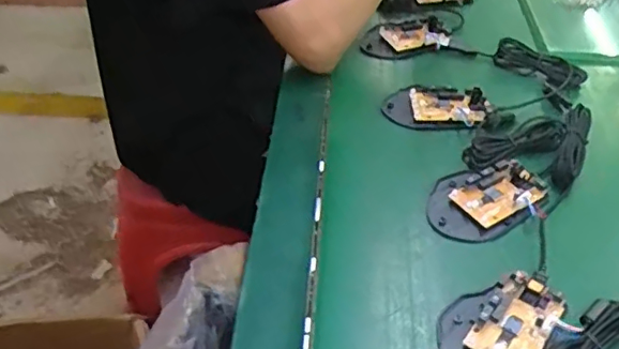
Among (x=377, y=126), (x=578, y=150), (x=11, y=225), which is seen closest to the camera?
(x=578, y=150)

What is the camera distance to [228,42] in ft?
2.42

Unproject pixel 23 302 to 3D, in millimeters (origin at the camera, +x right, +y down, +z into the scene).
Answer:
(-681, 304, 1430)

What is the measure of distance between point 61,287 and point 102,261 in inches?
4.30

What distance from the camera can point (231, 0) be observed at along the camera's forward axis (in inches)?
22.73

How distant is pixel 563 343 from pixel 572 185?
0.17 meters

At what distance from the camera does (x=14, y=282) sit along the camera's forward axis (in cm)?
147.1

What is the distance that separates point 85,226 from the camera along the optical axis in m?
1.65

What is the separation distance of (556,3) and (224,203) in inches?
30.72

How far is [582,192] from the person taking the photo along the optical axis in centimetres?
51.7

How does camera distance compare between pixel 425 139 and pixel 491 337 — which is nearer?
pixel 491 337

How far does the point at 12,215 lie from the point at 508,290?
166.0 centimetres

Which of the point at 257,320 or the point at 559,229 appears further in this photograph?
the point at 559,229

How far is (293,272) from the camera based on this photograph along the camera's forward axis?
454mm

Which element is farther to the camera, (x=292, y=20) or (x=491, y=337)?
(x=292, y=20)

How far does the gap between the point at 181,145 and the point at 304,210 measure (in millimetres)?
615

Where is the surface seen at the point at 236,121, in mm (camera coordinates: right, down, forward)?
(-128, -93, 1052)

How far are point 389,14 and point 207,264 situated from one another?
37.1cm

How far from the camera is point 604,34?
0.74 meters

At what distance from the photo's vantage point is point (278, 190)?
51.1 centimetres

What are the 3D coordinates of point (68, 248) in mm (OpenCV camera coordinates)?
(-619, 191, 1542)

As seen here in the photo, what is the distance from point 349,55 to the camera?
672 mm

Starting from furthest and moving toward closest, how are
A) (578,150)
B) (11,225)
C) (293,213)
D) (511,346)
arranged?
(11,225)
(578,150)
(293,213)
(511,346)
